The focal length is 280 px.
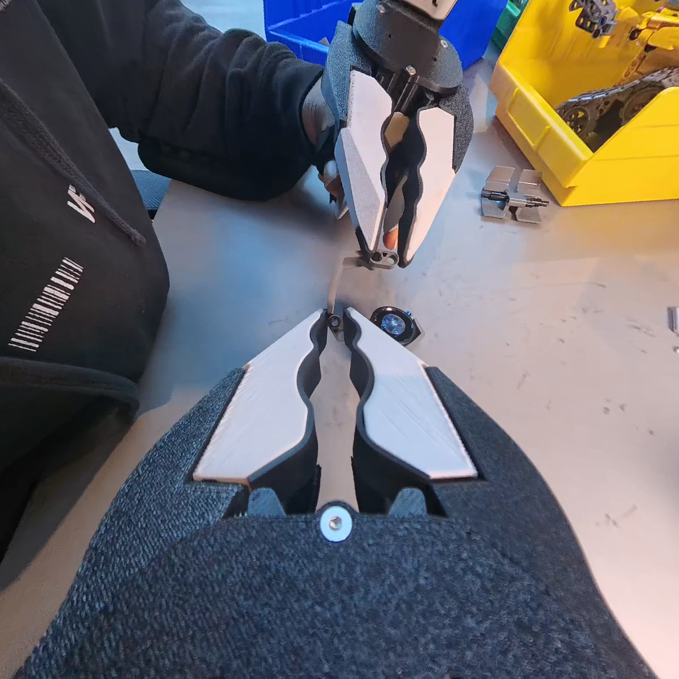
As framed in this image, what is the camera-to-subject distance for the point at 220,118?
0.276 m

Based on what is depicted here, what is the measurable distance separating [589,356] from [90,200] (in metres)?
0.352

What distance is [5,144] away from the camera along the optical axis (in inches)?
5.21

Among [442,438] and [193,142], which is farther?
[193,142]

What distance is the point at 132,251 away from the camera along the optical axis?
0.194 metres

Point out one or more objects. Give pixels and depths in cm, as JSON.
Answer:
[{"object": "black wheel", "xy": [395, 325], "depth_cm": 17.5}, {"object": "yellow bin", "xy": [551, 147], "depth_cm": 27.3}, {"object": "bent grey beam", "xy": [350, 261], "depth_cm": 15.3}]

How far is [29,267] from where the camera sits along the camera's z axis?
13.3cm

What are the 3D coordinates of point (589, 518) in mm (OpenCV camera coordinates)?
(143, 103, 164)

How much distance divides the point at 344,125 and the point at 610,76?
1.464 ft

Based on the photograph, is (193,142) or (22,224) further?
(193,142)

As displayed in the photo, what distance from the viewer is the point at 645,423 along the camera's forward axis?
190 mm

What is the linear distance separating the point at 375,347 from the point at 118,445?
0.179 m

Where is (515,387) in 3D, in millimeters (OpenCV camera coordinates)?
(124, 33, 200)

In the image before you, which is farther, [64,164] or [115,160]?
[115,160]

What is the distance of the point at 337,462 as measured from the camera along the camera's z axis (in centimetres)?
17.6

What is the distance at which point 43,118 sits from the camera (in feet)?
0.522

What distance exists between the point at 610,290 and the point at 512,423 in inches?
6.31

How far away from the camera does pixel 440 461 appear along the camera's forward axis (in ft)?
0.218
